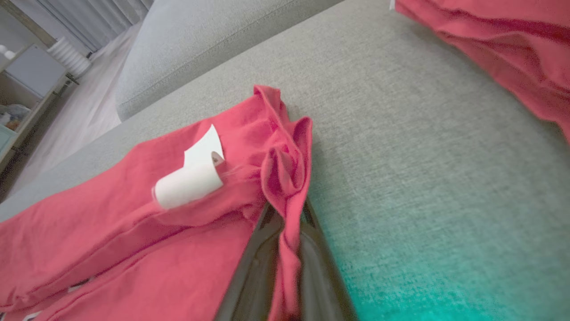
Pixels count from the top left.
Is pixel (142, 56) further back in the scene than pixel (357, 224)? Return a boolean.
True
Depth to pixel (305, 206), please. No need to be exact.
90 mm.
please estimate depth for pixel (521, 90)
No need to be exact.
86 mm.
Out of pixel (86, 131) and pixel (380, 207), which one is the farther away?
Pixel (86, 131).
